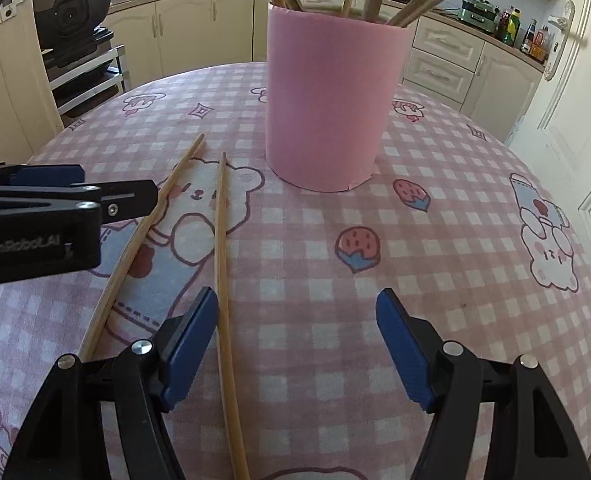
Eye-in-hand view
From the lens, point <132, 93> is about 27 centimeters away.
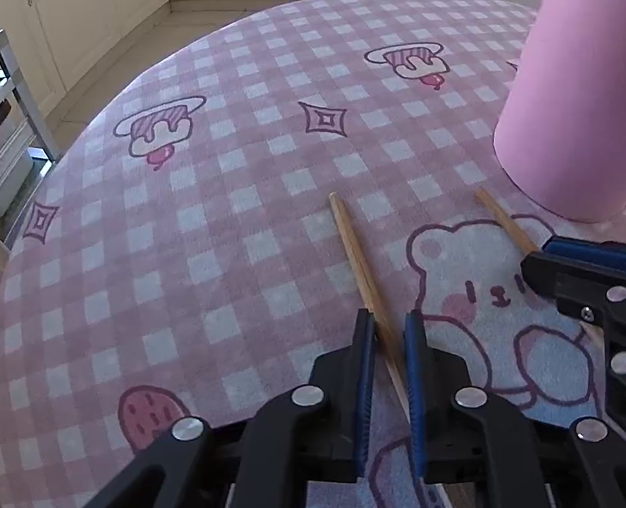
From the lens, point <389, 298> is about 13 centimeters away.
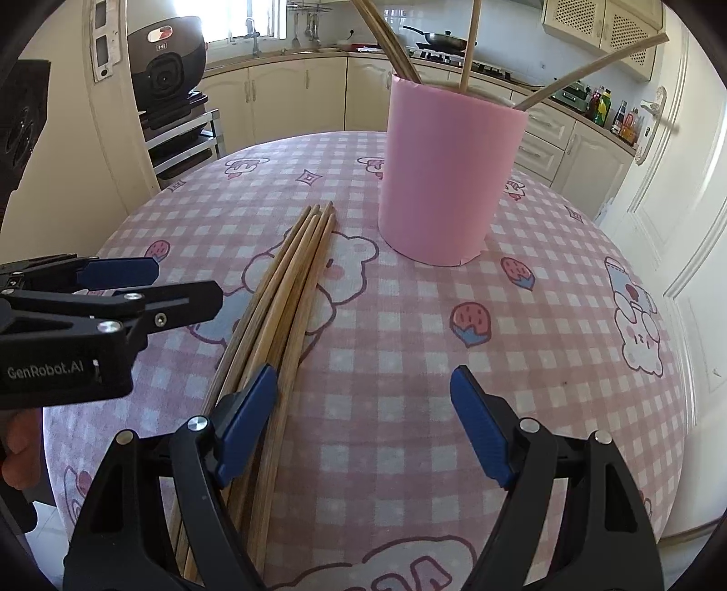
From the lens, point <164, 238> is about 18 centimeters away.
